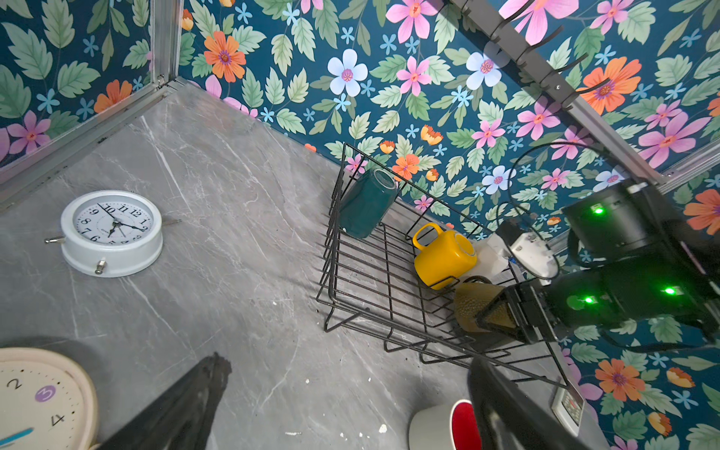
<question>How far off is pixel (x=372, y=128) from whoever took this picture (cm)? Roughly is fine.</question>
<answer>Pixel (x=372, y=128) sits about 63 cm away.</answer>
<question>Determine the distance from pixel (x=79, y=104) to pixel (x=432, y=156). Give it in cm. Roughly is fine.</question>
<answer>Around 72 cm.</answer>
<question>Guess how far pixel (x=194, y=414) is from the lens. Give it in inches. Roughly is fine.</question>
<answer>Roughly 3 in from the viewpoint.</answer>
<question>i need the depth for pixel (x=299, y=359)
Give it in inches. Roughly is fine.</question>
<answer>Pixel (x=299, y=359) sits about 13 in away.</answer>
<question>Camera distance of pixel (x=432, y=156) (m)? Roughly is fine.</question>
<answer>It's roughly 0.68 m from the lens.</answer>
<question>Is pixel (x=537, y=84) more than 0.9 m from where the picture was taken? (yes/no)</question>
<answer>no</answer>
